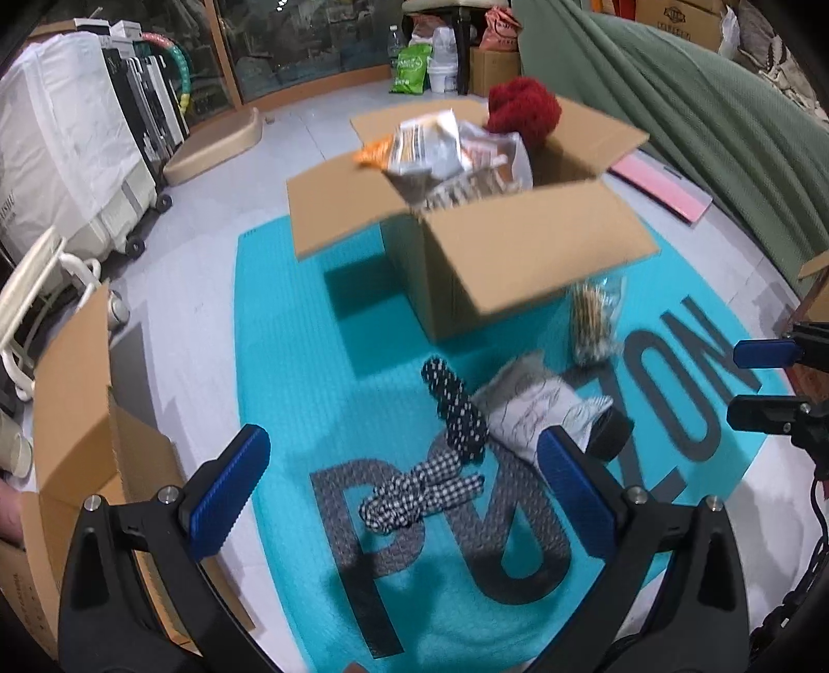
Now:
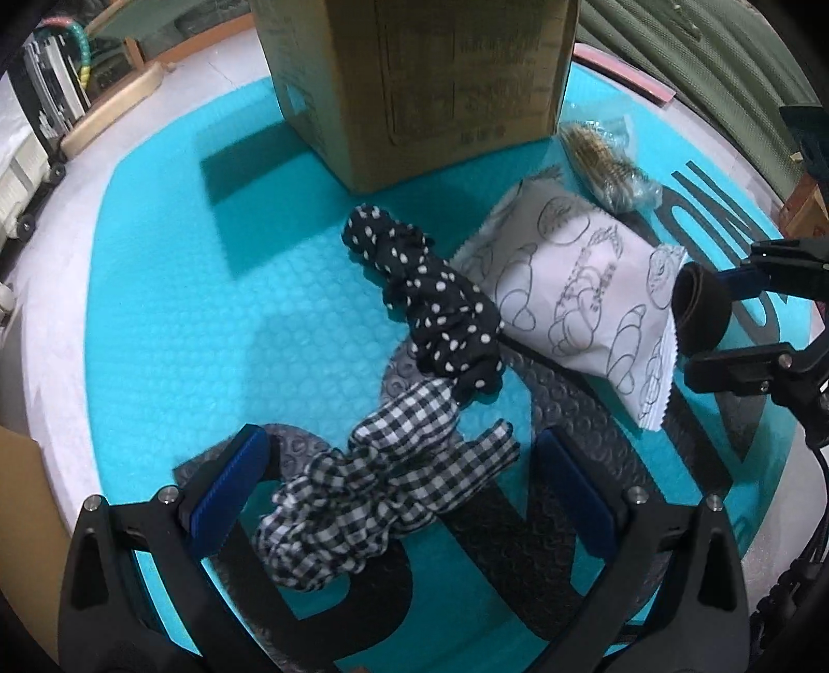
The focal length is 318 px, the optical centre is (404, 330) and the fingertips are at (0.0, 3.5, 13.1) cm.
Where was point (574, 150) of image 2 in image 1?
[575, 311]
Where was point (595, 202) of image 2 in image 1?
[571, 359]
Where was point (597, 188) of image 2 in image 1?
[577, 347]
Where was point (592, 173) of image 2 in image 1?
[579, 333]
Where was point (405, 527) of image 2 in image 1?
[427, 508]
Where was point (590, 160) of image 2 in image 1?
[583, 322]
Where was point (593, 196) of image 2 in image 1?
[572, 353]
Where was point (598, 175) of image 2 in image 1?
[582, 336]
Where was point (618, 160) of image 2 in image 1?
[599, 325]
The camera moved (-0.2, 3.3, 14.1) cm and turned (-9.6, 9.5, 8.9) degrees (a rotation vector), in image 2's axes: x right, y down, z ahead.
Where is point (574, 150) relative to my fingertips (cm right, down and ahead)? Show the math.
Same point in image 1: (575, 311)
Lens distortion: too large to triangulate
Estimated depth ≈ 17.5 cm
Right of the camera ≈ 12.1 cm
Down from the camera ≈ -12.8 cm
Offset = (right, down, depth) − fingertips = (12.1, -12.8, 17.5) − (0.0, 3.5, 13.1) = (12.1, -16.3, 4.4) cm
If I closed now, would that point be between the fingertips? no
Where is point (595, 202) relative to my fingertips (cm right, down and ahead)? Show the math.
Same point in image 1: (571, 359)
Lens distortion: too large to triangulate
Estimated depth ≈ 15.9 cm
Right of the camera ≈ 11.8 cm
Down from the camera ≈ -7.9 cm
Offset = (right, down, depth) − fingertips = (11.8, -7.9, 15.9) − (0.0, 3.5, 13.1) = (11.8, -11.4, 2.8) cm
If I closed now, would that point be between the fingertips? no
